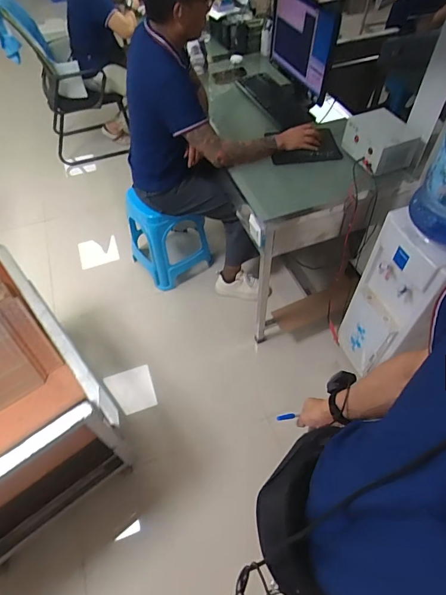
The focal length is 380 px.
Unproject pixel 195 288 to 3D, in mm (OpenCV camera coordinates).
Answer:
(-144, -45, 1949)

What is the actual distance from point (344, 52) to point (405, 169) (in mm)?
923

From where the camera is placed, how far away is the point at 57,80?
2.06 meters

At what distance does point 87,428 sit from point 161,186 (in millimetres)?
983

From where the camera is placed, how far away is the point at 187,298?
1915mm

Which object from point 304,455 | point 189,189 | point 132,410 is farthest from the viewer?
point 132,410

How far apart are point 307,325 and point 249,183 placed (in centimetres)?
70.6

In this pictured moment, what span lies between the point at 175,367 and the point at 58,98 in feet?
5.60

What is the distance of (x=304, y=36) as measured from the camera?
145.9 centimetres

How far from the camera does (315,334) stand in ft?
5.80

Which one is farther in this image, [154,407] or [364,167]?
[154,407]

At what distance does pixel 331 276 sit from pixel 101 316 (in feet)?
3.59

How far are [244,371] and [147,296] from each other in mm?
605

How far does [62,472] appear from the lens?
1127 millimetres

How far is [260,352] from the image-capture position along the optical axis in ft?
5.86

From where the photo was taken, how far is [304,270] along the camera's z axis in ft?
5.47

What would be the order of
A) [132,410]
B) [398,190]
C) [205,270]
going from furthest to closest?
[205,270]
[132,410]
[398,190]

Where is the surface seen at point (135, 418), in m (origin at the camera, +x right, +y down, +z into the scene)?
(-0.417, 0.575, 1.785)

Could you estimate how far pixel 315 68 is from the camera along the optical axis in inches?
55.97

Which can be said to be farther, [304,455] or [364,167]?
[364,167]

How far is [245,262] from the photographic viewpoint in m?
1.81

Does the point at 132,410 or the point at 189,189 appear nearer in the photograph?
the point at 189,189

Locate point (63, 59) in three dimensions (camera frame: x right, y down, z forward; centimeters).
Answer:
(-87.7, -131.0, 207.0)
